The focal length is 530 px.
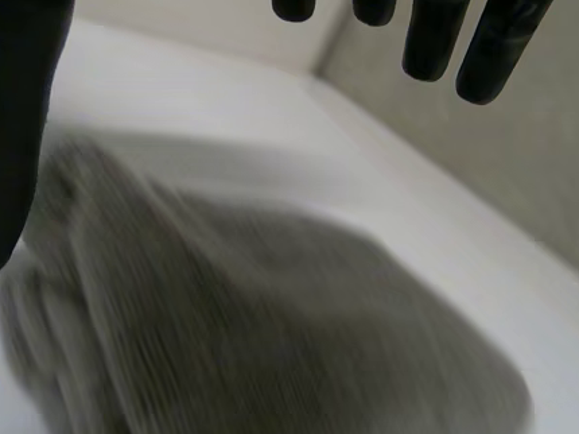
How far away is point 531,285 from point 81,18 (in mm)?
639

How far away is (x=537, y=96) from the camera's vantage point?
2.293ft

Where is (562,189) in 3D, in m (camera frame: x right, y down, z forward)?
(0.345, -0.035, 0.680)

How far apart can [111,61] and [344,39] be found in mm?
458

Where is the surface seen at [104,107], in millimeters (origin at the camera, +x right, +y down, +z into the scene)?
(-180, -106, 508)

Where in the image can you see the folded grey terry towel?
[276,396]

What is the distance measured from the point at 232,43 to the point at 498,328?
1.970ft

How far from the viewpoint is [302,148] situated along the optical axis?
62.1 centimetres

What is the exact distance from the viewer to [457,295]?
0.48 m

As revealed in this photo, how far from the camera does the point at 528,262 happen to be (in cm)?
62.4

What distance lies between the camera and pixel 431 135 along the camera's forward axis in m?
0.81

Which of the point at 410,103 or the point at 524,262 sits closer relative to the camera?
the point at 524,262

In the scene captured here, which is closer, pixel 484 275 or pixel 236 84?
pixel 484 275

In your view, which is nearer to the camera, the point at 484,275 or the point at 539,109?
the point at 484,275

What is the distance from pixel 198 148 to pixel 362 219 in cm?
17.6

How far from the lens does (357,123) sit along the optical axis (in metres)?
0.81

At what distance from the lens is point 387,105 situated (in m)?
0.87

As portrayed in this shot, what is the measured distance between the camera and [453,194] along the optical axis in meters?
0.71
